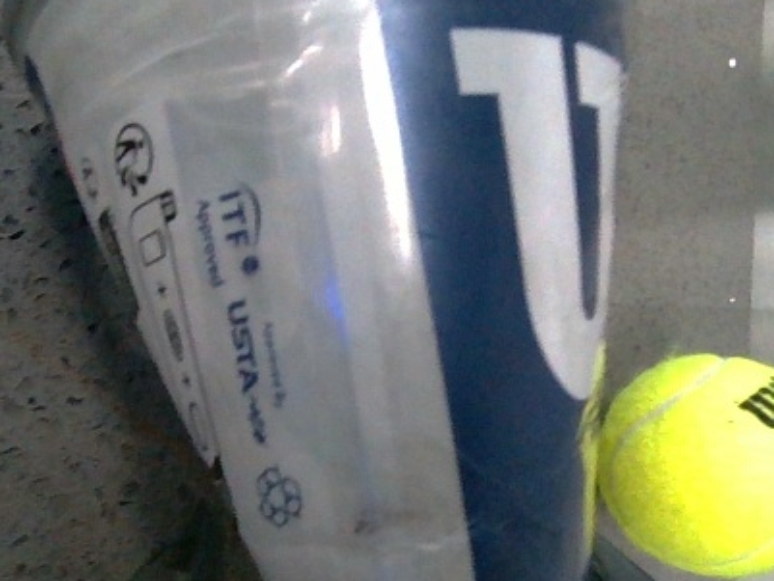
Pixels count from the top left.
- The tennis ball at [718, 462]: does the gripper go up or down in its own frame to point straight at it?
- Down
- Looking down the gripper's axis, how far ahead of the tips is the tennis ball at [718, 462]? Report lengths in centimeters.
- 8.8 centimetres
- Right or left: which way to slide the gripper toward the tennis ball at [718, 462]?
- Right
